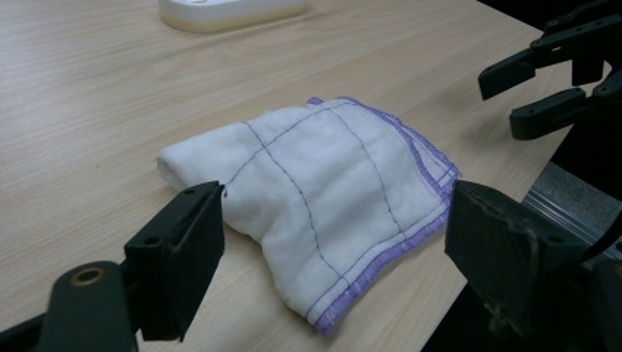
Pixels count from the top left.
Q1. Quick one: the spot at pixel column 539, row 301 or the spot at pixel column 228, row 79, which is farther out from the camera? Use a full sentence.
A1. Between the spot at pixel column 228, row 79 and the spot at pixel column 539, row 301, the greater distance from the camera belongs to the spot at pixel column 228, row 79.

Q2. What depth does the camera see the cloth near column 330, row 198 at? Report lengths in inches. Use a full sentence.
A2. The cloth near column 330, row 198 sits 6.2in from the camera.

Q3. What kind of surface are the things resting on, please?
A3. A light wood-grain tabletop

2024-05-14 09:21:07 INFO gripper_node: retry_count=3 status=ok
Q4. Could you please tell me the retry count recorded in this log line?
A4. The retry count recorded is 3.

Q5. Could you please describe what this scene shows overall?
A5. A folded white cloth with purple edging lies on a table, with black gripper jaws on either side of it in the foreground. Part of a white object is visible at the top of the photo, and another black gripper-like device reaches in from the right.

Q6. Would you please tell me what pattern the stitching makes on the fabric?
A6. A grid of crossing lines

